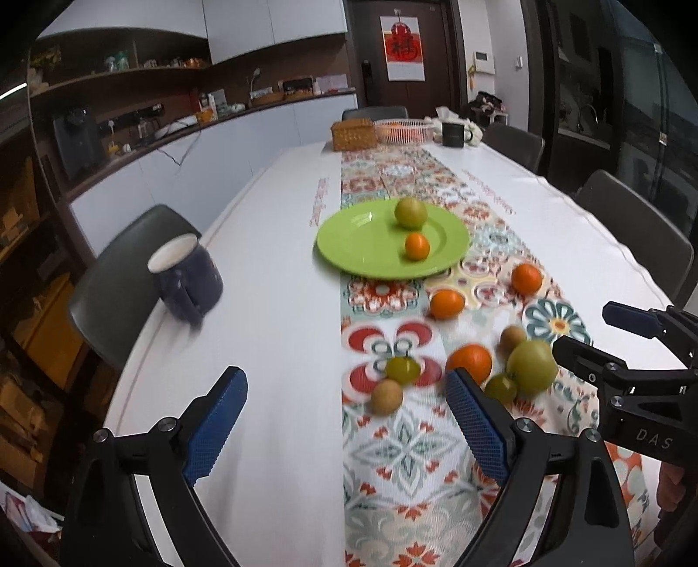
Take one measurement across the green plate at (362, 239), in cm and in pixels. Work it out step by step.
True size ≈ 21.2 cm
Edges: (316, 239), (469, 239)
Apparent size = 469 − 316 = 153 px
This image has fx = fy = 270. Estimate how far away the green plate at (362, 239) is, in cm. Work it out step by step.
Distance = focal length × true size / apparent size = 270 × 21.2 / 153 = 37.4 cm
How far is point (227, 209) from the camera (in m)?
0.593
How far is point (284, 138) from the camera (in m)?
1.708
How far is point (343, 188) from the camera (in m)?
0.569
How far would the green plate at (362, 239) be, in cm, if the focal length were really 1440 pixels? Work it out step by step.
Distance = focal length × true size / apparent size = 1440 × 21.2 / 153 = 199.5 cm
